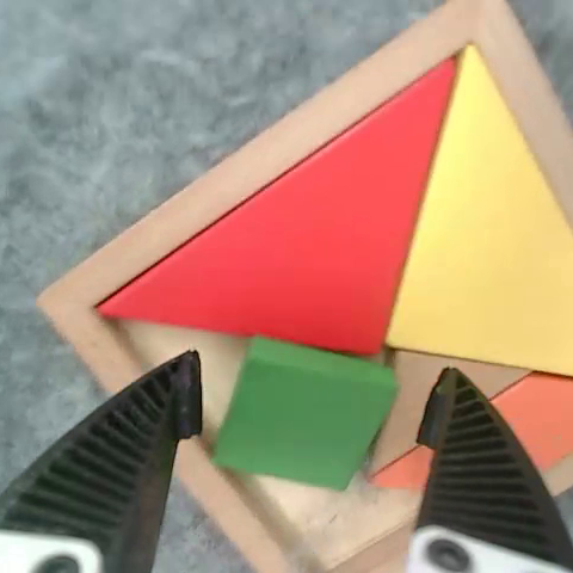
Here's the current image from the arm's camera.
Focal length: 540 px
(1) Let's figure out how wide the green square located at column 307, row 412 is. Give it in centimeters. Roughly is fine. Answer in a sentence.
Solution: The span of the green square located at column 307, row 412 from edge to edge is 4 cm.
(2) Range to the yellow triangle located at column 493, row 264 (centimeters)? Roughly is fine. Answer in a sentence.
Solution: The yellow triangle located at column 493, row 264 has a depth from the camera of 13 cm.
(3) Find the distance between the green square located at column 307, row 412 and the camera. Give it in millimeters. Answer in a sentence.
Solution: The green square located at column 307, row 412 has a depth from the camera of 128 mm.
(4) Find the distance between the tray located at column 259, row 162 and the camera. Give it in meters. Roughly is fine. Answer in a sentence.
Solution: The distance between the lens and the tray located at column 259, row 162 is 0.12 m.
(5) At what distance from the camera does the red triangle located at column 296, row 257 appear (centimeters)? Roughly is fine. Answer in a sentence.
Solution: The range from the camera to the red triangle located at column 296, row 257 is 13 cm.
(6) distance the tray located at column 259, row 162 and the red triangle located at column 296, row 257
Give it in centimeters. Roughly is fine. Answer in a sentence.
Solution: The distance separating the tray located at column 259, row 162 and the red triangle located at column 296, row 257 is roughly 2 cm.
